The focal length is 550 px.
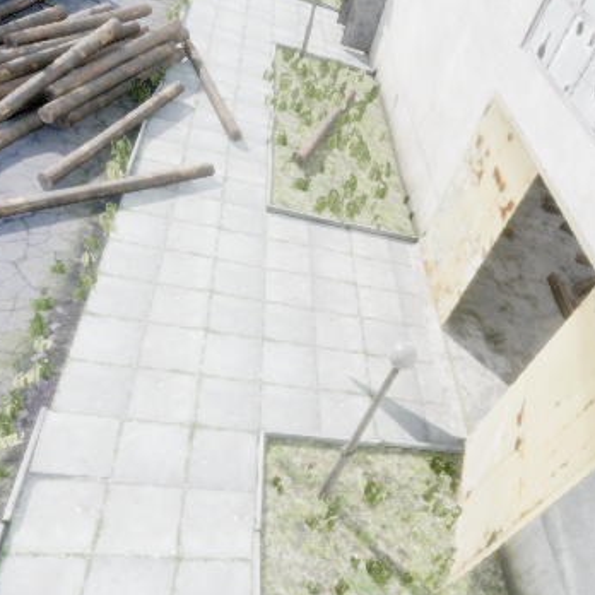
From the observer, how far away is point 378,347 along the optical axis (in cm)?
1065

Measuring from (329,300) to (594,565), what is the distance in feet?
22.3

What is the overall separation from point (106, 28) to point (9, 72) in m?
2.84

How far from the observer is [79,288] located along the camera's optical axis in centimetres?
967

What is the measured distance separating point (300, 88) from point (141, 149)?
695 cm

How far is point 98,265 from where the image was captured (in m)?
10.5

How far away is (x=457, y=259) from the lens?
1115cm

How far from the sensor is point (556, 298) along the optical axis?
1320 cm

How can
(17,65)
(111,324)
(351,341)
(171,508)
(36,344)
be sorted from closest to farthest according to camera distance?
(171,508), (36,344), (111,324), (351,341), (17,65)

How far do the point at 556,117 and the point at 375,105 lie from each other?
1113cm

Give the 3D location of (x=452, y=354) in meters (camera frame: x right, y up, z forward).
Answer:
(3.21, -1.20, 10.87)

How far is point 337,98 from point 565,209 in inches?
423

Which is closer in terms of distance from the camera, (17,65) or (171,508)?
(171,508)

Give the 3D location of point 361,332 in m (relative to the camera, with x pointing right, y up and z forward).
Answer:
(1.33, -0.74, 10.86)

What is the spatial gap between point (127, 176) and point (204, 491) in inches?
282

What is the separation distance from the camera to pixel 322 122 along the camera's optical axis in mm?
16422

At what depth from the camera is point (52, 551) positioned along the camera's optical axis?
6808 millimetres

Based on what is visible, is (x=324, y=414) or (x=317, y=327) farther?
(x=317, y=327)

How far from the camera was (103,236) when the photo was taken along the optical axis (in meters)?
11.1

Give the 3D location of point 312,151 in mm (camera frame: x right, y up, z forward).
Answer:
(484, 3842, 15046)

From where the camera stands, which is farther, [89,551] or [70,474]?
[70,474]

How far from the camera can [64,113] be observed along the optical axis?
12.9 metres

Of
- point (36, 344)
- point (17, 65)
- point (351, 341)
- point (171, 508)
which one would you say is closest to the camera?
point (171, 508)
